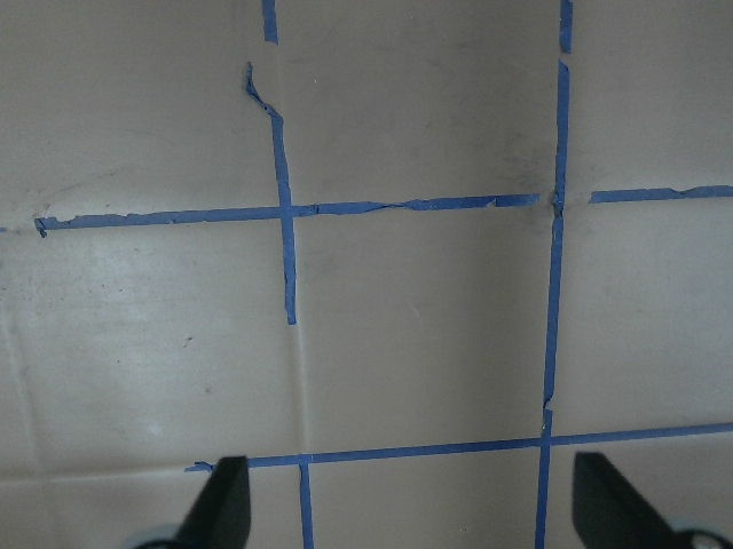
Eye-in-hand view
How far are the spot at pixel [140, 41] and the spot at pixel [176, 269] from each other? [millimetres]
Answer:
Measured in 3D, the distance from the spot at pixel [140, 41] to the spot at pixel [176, 269] is 184mm.
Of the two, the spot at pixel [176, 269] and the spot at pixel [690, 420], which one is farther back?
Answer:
As for the spot at pixel [176, 269] and the spot at pixel [690, 420], the farther away is the spot at pixel [690, 420].
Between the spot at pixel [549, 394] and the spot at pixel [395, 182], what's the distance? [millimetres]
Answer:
The spot at pixel [549, 394] and the spot at pixel [395, 182] sit about 253mm from each other.
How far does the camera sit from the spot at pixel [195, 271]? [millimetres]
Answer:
The estimated depth of the spot at pixel [195, 271] from the camera is 458mm.
